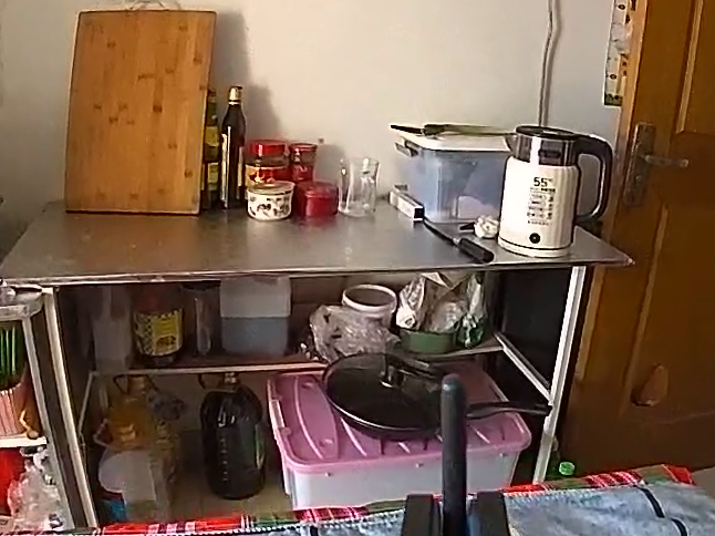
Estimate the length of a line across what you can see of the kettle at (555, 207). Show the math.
Real size ≈ 23.6 cm
Edge pixels: (551, 253), (562, 130)
Size in pixels = √((562 - 551)² + (253 - 130)²) = 123 px
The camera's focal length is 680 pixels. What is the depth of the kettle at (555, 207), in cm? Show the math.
Depth = focal length · real size / size in pixels = 680 · 23.6 / 123 = 130.5 cm
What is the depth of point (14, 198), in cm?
127.9
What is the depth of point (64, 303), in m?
1.095
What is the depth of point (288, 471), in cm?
134.6
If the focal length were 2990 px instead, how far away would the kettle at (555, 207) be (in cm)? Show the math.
Depth = focal length · real size / size in pixels = 2990 · 23.6 / 123 = 573.7 cm
